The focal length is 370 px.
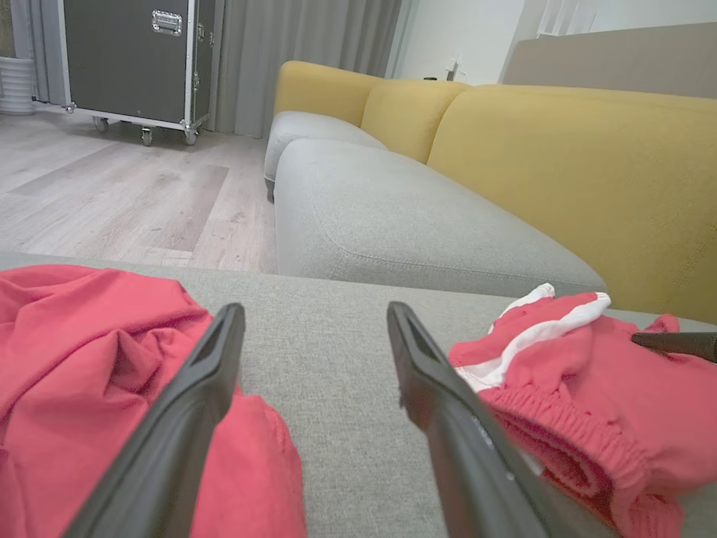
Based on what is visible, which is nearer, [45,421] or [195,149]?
[45,421]

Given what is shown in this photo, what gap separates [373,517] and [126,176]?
184.1 centimetres

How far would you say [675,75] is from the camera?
3.361 feet

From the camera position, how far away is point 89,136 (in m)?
2.063

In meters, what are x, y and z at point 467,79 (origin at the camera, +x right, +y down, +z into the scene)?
(0.551, -0.972, 1.980)

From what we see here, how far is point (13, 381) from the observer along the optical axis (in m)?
0.108

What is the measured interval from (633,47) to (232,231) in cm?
136.6

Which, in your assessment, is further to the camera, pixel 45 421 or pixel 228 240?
pixel 228 240

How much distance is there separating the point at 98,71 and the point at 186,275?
2338 millimetres

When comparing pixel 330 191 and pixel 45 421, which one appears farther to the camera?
pixel 330 191

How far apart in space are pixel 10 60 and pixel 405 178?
2701 millimetres

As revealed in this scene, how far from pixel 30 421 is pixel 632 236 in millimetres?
883

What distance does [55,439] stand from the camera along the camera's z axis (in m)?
0.101

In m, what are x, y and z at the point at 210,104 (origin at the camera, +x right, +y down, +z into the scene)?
(-1.234, -1.379, 2.963)

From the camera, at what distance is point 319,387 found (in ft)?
0.691

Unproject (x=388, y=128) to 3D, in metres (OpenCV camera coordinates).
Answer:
(0.156, -0.751, 2.016)

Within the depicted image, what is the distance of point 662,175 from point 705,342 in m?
0.560

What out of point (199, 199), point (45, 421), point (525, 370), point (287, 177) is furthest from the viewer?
point (199, 199)

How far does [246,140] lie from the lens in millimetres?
3003

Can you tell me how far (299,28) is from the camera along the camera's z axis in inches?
116.70

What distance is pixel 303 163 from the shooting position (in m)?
1.023

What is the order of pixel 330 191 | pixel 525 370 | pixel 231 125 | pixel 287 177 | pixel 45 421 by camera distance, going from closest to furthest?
pixel 45 421 < pixel 525 370 < pixel 330 191 < pixel 287 177 < pixel 231 125

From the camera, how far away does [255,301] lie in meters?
0.287
